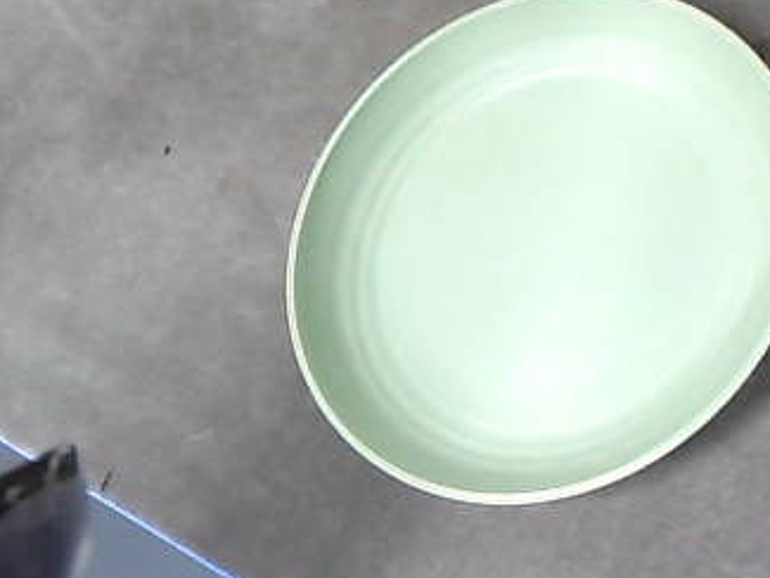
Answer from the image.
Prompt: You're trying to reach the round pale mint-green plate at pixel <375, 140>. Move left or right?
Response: left

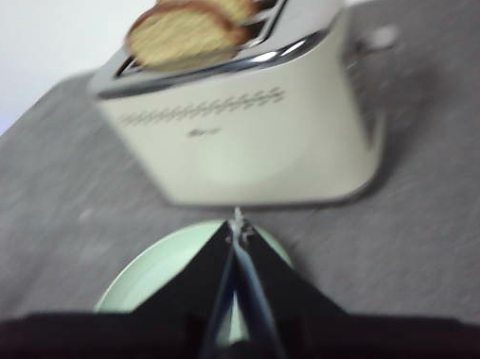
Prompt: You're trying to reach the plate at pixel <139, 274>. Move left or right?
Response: left

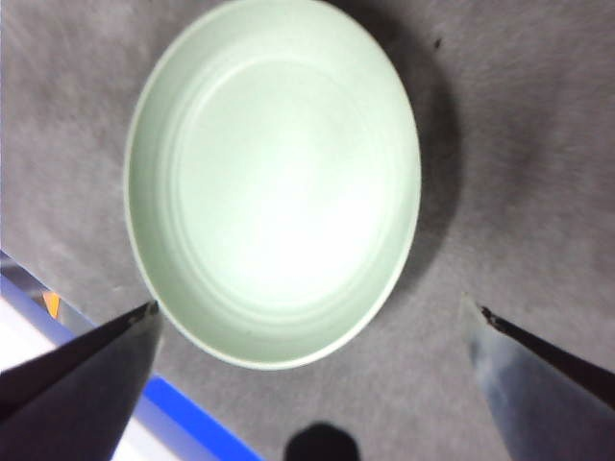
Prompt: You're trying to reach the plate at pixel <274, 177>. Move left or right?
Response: left

